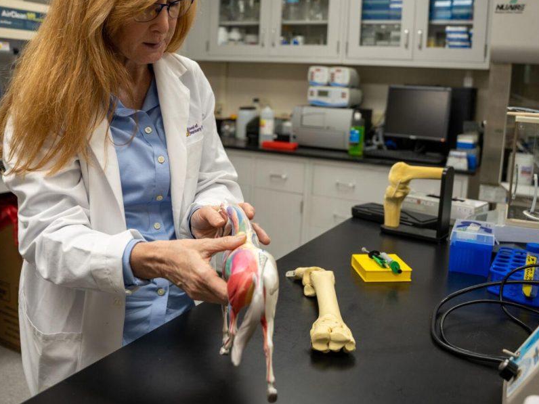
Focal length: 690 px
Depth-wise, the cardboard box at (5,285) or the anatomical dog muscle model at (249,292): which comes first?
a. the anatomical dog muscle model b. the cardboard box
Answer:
a. the anatomical dog muscle model
